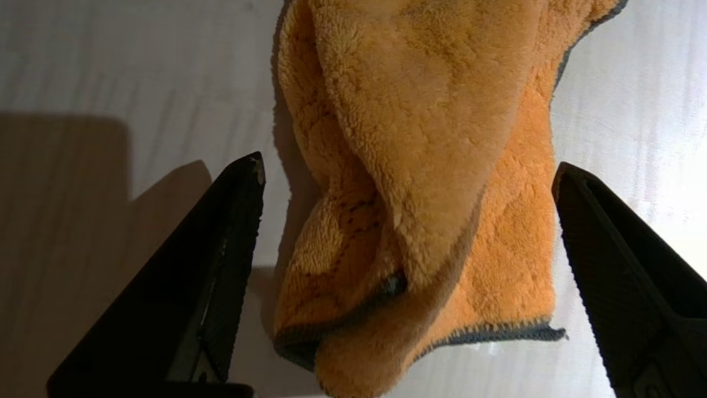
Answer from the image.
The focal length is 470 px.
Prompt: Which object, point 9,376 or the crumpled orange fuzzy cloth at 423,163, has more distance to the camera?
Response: point 9,376

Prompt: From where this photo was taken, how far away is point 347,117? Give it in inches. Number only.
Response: 5.4

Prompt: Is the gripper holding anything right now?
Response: No, nothing appears to be held.

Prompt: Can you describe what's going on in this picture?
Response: A fuzzy orange cloth with dark edging lies crumpled and folded on a pale, wood-grained surface. Two black gripper fingers reach in from the left and right, one on each side of it. A dark shadow falls across the left part of the surface.

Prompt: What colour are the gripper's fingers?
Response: The gripper's fingers are black.

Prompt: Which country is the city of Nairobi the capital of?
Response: Nairobi is the capital of Kenya.

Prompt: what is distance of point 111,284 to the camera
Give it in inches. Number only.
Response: 6.5

